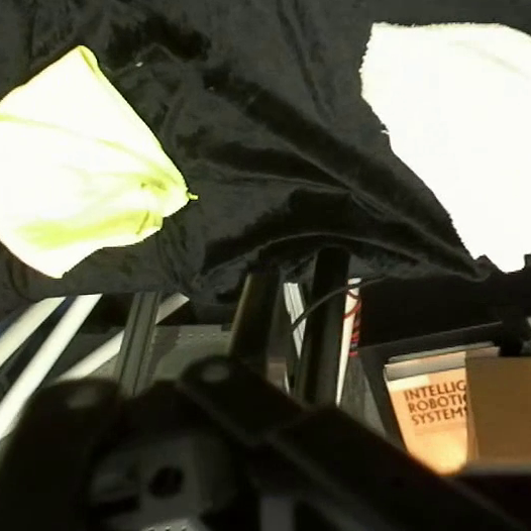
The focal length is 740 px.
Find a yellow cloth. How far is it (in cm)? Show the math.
Position in the image: (80, 185)
Endpoints: (24, 84), (108, 247)
Size in pixels = √((108 - 24)² + (247 - 84)²) = 183 px
Actual size ≈ 14.8 cm
Distance from the camera = focal length · actual size / size in pixels = 740 · 14.8 / 183 = 59.8 cm
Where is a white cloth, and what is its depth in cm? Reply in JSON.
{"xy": [465, 89], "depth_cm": 55.3}
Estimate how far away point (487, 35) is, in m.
0.55
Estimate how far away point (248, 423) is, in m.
0.10
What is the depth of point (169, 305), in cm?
158.2
